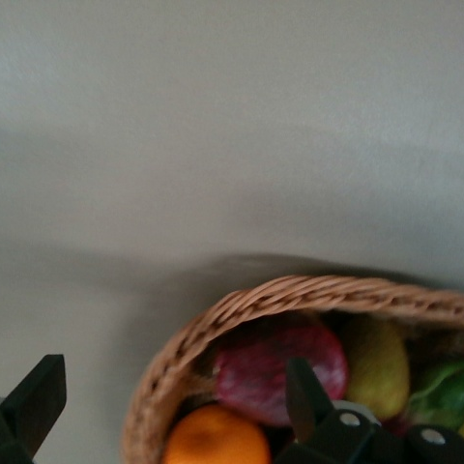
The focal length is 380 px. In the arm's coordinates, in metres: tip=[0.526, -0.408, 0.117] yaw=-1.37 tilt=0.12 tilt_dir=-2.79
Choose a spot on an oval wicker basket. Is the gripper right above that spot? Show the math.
Oval wicker basket: pixel (167, 382)
Spot straight below the gripper: (182, 285)
Offset right in the image ≈ -0.008 m
Offset up in the image ≈ -0.041 m
Image right, in the arm's axes = (cos(yaw), sin(yaw)) = (cos(-1.37), sin(-1.37)) = (0.199, -0.980)
Image up, in the arm's axes = (-sin(yaw), cos(yaw)) = (0.980, 0.199)
Move = offset right * image right + offset up * image up = -0.008 * (0.199, -0.980) + (-0.041) * (0.980, 0.199) = (-0.042, 0.000) m
Target = tip + move = (0.526, -0.408) + (-0.042, 0.000) = (0.484, -0.408) m
Distance to move = sqrt((-0.042)^2 + 0.000^2) = 0.042 m
Lined up (within 0.02 m)? 0.042 >= 0.02, so no
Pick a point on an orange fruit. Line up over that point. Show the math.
Orange fruit: pixel (212, 435)
Spot straight below the gripper: (182, 285)
Offset right in the image ≈ 0.019 m
Offset up in the image ≈ -0.089 m
Image right, in the arm's axes = (cos(yaw), sin(yaw)) = (cos(-1.37), sin(-1.37)) = (0.199, -0.980)
Image up, in the arm's axes = (-sin(yaw), cos(yaw)) = (0.980, 0.199)
Move = offset right * image right + offset up * image up = 0.019 * (0.199, -0.980) + (-0.089) * (0.980, 0.199) = (-0.083, -0.036) m
Target = tip + move = (0.526, -0.408) + (-0.083, -0.036) = (0.443, -0.444) m
Distance to move = sqrt((-0.083)^2 + (-0.036)^2) = 0.090 m
Lined up already (within 0.02 m)? 0.090 >= 0.02, so no
